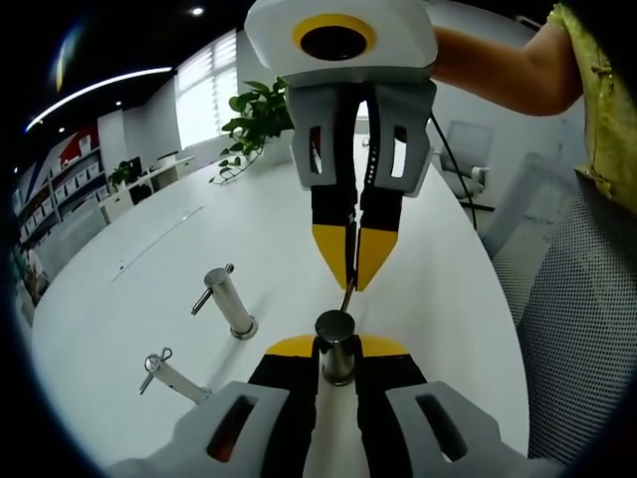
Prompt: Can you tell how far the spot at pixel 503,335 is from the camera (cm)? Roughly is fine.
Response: 13 centimeters

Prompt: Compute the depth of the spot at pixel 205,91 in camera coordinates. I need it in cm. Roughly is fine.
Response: 221 centimeters

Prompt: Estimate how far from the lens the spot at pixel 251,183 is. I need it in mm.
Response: 544 millimeters

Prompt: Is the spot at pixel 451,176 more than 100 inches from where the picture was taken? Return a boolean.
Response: False

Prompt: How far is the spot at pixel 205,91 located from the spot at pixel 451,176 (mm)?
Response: 3593 millimeters

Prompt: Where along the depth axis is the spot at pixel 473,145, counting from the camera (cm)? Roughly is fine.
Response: 127 centimeters

